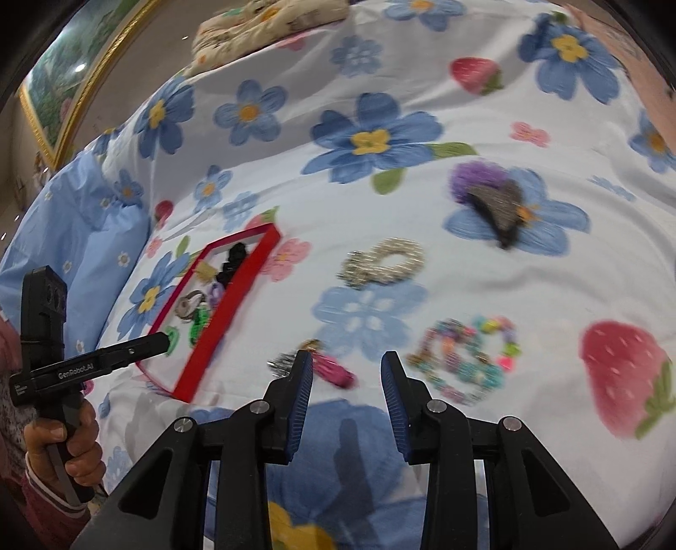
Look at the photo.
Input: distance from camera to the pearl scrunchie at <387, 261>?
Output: Relative to the camera, the pearl scrunchie at <387, 261> sits at a depth of 26.8 cm.
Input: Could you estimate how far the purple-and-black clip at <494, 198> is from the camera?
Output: The picture puts the purple-and-black clip at <494, 198> at a depth of 22.7 cm.
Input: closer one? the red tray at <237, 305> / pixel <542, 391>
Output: Of the red tray at <237, 305> and pixel <542, 391>, the shallower in depth is pixel <542, 391>.
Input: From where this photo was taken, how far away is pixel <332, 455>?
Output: From the look of it, pixel <332, 455> is 14.2 cm from the camera.
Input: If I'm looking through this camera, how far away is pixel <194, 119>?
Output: Pixel <194, 119> lies at roughly 46.3 cm from the camera.
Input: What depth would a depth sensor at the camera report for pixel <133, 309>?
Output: The distance between the camera and pixel <133, 309> comes out to 50.1 cm.
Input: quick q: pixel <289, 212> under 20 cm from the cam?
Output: no
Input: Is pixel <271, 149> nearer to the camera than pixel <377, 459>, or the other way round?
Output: Of pixel <377, 459> and pixel <271, 149>, the camera is closer to pixel <377, 459>.
